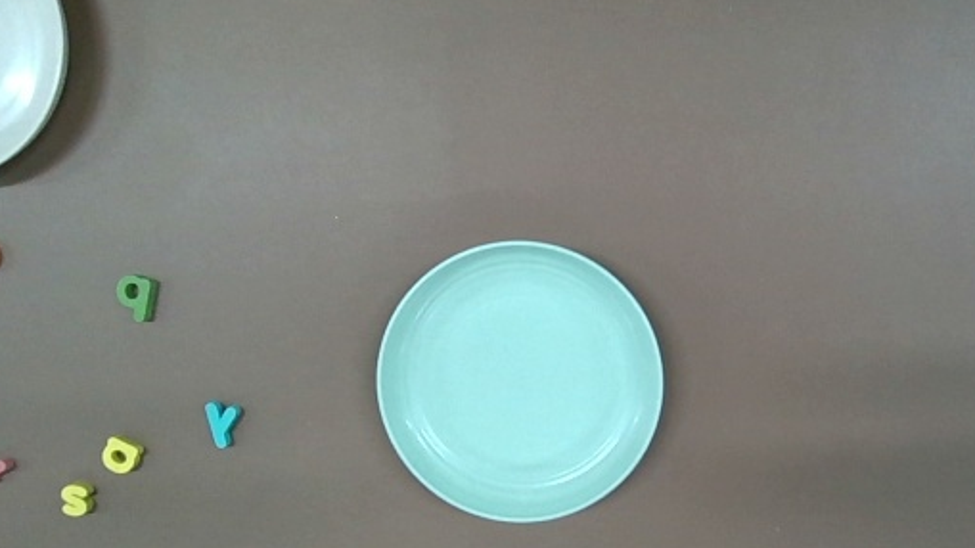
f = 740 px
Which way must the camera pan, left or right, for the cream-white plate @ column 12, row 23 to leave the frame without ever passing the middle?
right

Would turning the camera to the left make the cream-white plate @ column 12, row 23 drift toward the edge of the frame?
no

